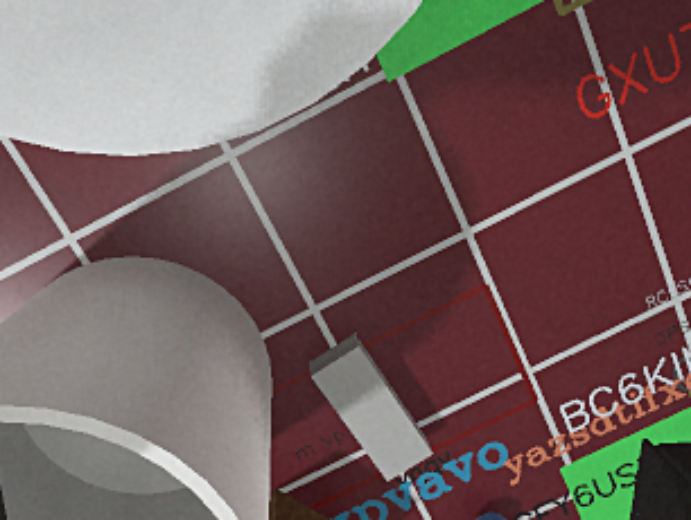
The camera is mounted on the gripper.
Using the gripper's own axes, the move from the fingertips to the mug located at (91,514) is 7.4 centimeters to the left, 6.3 centimeters down and 8.4 centimeters forward.
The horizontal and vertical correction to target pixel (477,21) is 4.7 centimeters to the right and 8.5 centimeters up.
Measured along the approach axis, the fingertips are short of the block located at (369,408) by 9.6 centimeters.
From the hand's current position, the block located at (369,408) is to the right.
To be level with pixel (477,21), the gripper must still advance 11.0 centimeters.
